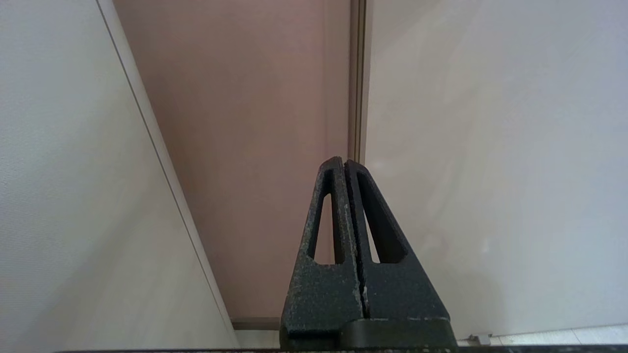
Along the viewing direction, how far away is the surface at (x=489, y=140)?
Looks like 46.7cm.

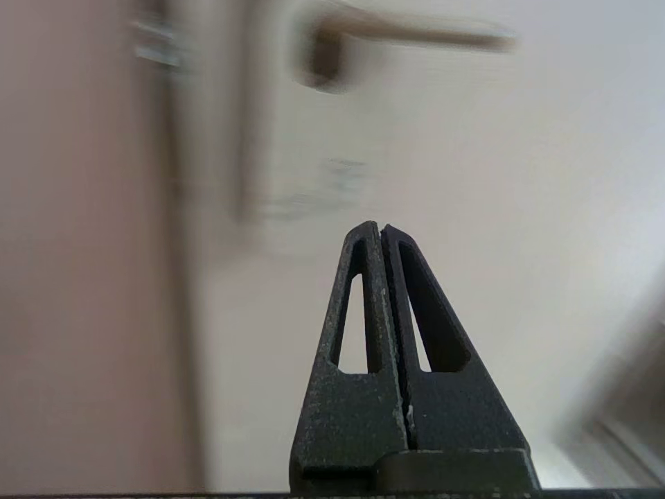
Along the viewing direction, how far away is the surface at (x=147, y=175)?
Looks like 39.3cm.

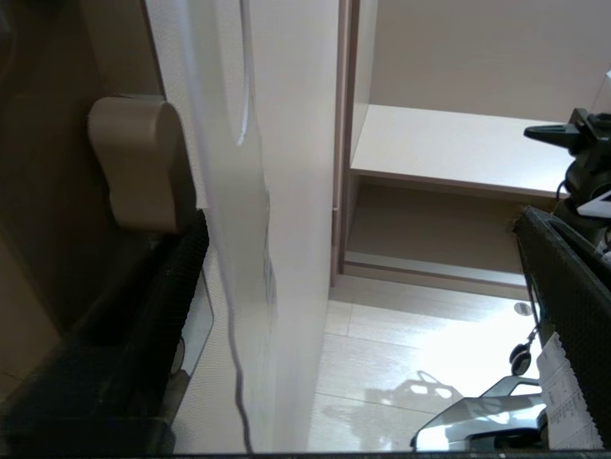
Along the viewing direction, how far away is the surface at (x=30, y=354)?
Looks like 9.6cm.

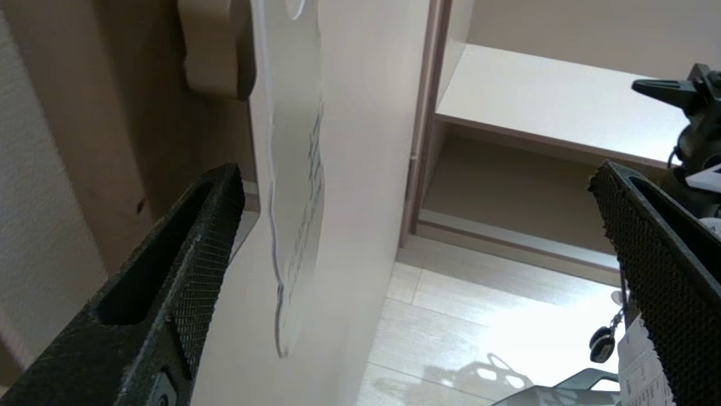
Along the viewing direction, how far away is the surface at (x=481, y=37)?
Looks like 153.3cm.

